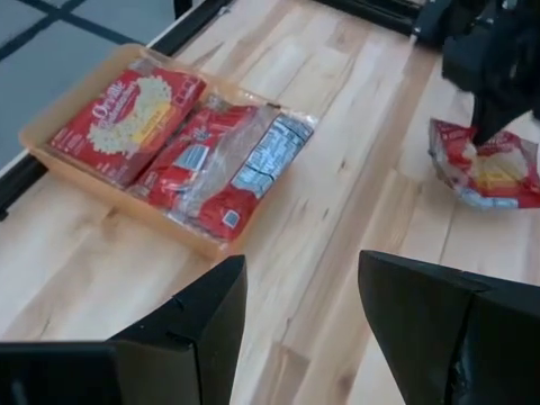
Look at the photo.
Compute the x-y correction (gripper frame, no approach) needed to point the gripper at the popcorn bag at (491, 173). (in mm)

268 right and 61 down

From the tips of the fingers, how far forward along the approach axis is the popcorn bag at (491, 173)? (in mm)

343

